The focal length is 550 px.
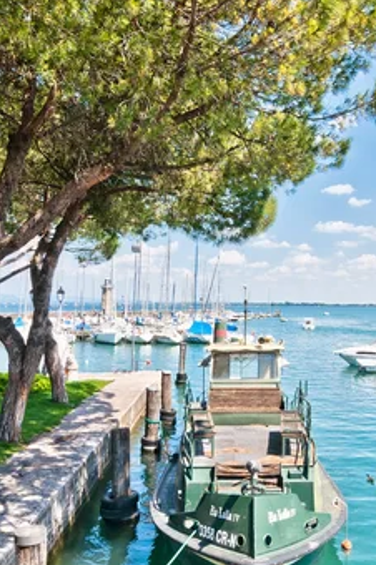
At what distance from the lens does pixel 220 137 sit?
10307mm

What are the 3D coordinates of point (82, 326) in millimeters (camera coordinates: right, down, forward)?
(-13448, 5739, 71117)

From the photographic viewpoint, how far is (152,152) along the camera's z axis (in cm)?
1227

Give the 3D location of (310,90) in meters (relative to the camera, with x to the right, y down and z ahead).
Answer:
(2.42, -3.77, 10.77)

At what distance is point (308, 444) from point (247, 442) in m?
1.95

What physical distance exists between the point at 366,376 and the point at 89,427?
89.3 feet

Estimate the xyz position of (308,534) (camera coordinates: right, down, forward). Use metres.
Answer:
(1.81, 3.79, 8.00)

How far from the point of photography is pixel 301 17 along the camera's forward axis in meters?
9.04

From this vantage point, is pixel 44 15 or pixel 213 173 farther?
pixel 213 173

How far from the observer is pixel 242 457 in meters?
10.1

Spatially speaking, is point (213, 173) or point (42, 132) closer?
point (42, 132)

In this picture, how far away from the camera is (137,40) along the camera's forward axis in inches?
345

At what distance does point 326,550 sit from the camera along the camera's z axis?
10.5 metres

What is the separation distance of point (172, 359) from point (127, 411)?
3193 cm

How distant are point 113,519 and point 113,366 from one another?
33.8 meters

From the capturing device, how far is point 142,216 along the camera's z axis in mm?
17696

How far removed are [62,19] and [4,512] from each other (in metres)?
7.89

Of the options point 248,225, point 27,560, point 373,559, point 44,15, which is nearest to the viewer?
point 27,560

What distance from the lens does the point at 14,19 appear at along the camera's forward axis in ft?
26.6

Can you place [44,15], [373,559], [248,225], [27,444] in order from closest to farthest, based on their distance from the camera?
[44,15] < [373,559] < [27,444] < [248,225]

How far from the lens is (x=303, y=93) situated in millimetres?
9835

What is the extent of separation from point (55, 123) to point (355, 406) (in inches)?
850

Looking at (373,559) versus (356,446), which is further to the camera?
(356,446)
